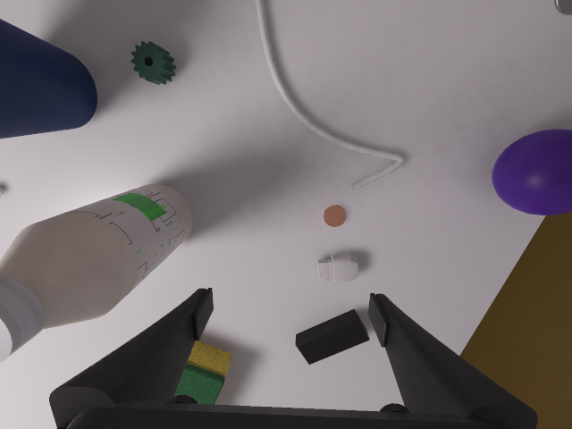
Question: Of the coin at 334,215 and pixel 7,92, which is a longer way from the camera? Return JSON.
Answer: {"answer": "coin at 334,215"}

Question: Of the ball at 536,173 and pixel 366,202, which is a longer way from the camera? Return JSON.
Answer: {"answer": "pixel 366,202"}

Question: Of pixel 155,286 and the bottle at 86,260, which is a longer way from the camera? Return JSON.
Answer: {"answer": "pixel 155,286"}

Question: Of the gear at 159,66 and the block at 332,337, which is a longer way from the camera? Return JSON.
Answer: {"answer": "block"}

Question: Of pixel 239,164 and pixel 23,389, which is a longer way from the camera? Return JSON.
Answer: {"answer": "pixel 23,389"}

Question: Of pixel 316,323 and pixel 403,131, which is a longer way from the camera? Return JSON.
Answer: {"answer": "pixel 316,323"}

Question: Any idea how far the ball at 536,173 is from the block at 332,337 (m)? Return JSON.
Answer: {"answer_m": 0.186}

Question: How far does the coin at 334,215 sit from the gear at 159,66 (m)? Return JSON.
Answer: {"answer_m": 0.162}

